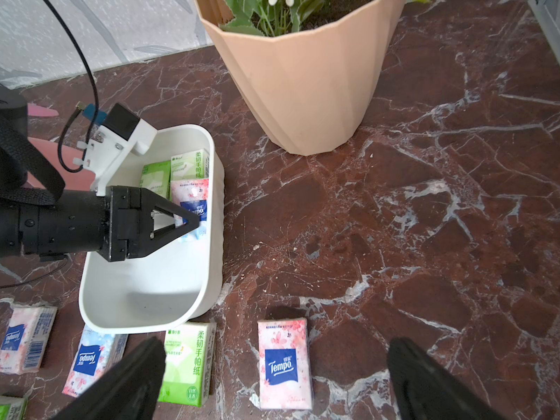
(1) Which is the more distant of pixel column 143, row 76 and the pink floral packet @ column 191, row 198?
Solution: Pixel column 143, row 76
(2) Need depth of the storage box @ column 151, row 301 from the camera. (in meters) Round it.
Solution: 0.32 meters
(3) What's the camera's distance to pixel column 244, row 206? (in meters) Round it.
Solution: 0.34 meters
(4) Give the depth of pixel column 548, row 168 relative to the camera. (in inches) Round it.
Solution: 11 inches
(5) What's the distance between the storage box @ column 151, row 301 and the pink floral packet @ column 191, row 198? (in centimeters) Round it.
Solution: 14 centimeters
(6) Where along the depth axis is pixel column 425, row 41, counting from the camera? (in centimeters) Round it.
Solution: 38 centimeters
